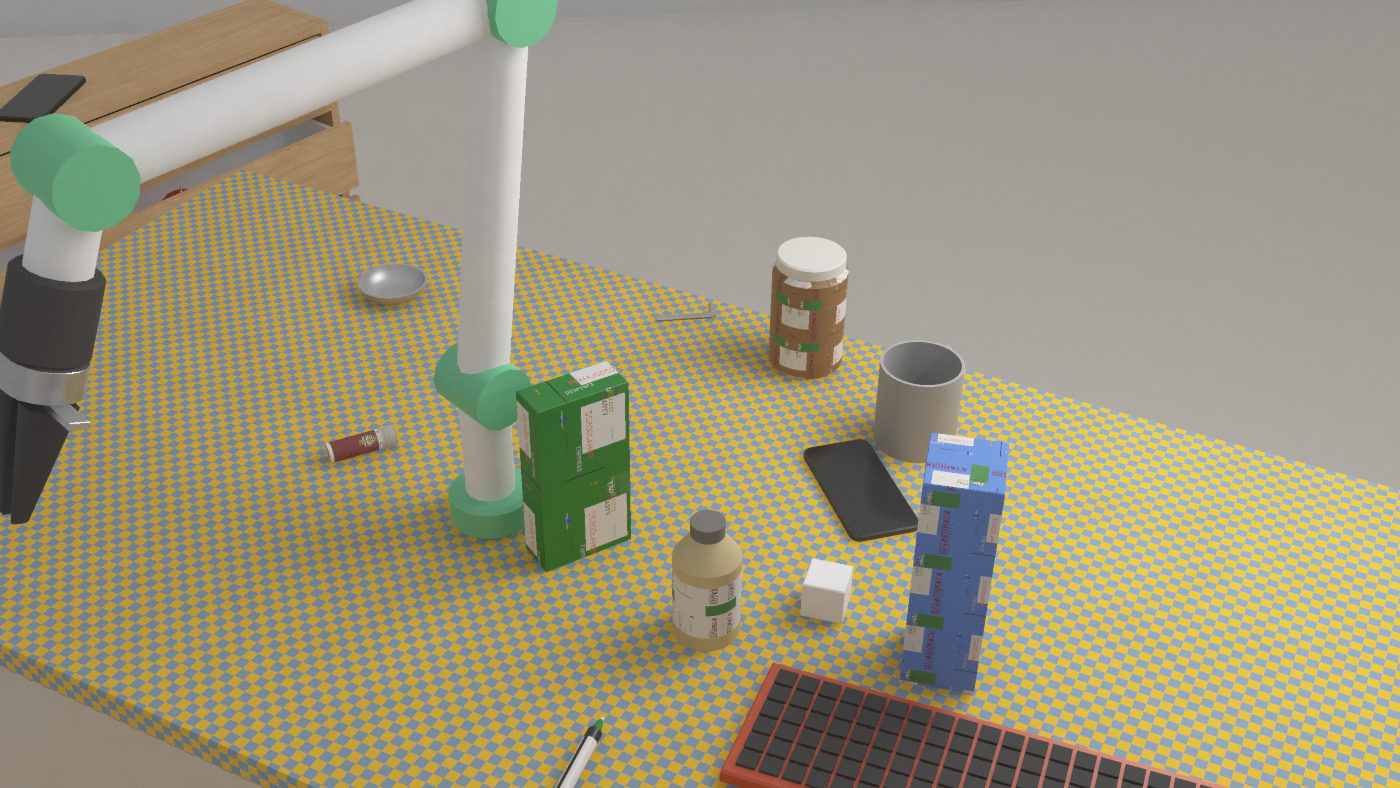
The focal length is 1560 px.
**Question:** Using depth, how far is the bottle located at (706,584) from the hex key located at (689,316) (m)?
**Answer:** 0.54 metres.

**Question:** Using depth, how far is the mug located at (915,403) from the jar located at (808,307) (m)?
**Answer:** 0.17 metres.

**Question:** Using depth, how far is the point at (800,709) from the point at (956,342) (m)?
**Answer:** 1.77 metres.

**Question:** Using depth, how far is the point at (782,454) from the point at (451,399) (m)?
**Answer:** 0.36 metres.

